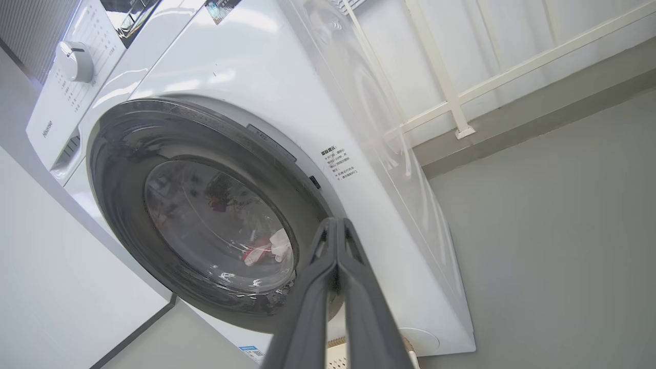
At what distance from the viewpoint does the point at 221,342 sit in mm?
1066

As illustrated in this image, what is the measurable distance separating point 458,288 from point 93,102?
2.394ft

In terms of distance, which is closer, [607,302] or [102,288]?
[607,302]

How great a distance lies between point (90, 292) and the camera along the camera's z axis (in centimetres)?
161.5

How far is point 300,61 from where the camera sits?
0.28 m

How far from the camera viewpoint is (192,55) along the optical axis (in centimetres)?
29.9

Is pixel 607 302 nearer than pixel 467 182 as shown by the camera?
Yes

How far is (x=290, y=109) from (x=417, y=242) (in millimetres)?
260

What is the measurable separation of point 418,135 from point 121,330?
231.9 cm

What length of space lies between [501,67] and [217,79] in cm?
116.1

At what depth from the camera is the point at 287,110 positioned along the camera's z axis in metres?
0.31

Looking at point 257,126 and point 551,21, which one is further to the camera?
point 551,21

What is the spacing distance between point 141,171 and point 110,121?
87mm

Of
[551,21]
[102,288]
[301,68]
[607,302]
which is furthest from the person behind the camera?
[102,288]

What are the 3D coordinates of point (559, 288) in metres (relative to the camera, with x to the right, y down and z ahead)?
(0.459, 0.165, 0.484)

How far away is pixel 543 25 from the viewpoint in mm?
941

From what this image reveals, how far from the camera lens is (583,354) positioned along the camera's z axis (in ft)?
1.27

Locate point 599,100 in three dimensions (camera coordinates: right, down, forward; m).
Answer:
(0.894, -0.344, 0.786)

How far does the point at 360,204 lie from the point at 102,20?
40.8cm

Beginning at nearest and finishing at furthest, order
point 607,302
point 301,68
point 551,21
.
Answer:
point 301,68, point 607,302, point 551,21

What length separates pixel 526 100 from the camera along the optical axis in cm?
101.5

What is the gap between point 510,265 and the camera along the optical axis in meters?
0.58

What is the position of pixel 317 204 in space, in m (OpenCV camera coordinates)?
(-0.014, -0.001, 0.325)
